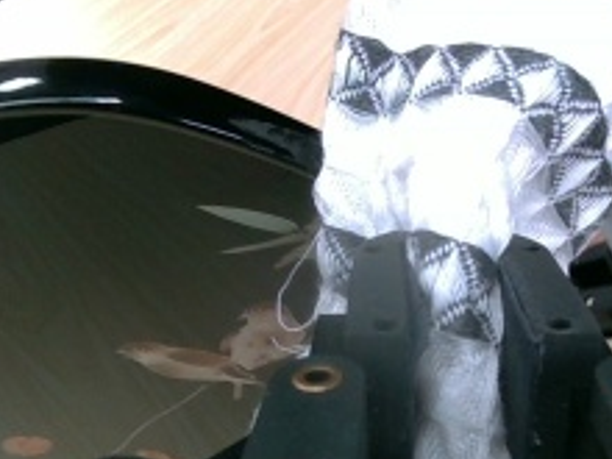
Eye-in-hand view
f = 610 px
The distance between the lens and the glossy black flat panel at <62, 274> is fourteen centimetres.
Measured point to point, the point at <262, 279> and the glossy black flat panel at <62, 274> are four centimetres apart.
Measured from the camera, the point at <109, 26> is forty-seven centimetres away.
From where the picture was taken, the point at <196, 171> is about twelve centimetres away.
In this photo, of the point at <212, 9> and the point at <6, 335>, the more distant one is the point at <212, 9>.
